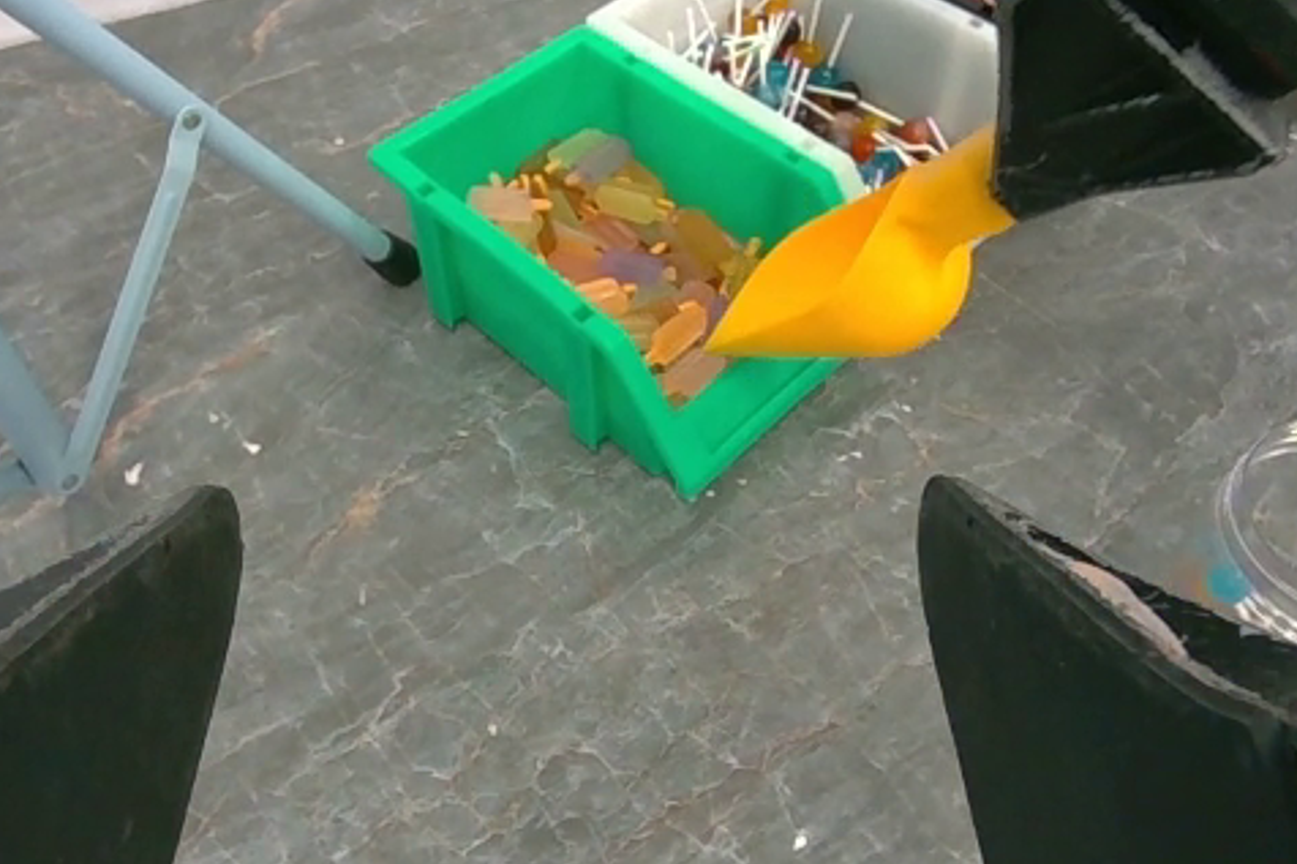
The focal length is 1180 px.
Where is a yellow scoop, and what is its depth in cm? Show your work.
Position in the image: (854, 290)
Edge pixels: (835, 211), (909, 351)
Size in pixels = √((909 - 835)² + (351 - 211)²) = 158 px
True size ≈ 4.9 cm
Distance from the camera = focal length × true size / size in pixels = 1180 × 4.9 / 158 = 36.6 cm
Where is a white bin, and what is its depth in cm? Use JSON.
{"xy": [919, 50], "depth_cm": 53.0}
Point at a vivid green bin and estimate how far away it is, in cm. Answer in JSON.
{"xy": [581, 83], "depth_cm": 51.8}
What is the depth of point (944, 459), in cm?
46.0
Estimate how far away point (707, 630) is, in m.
0.419
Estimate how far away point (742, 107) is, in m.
0.476
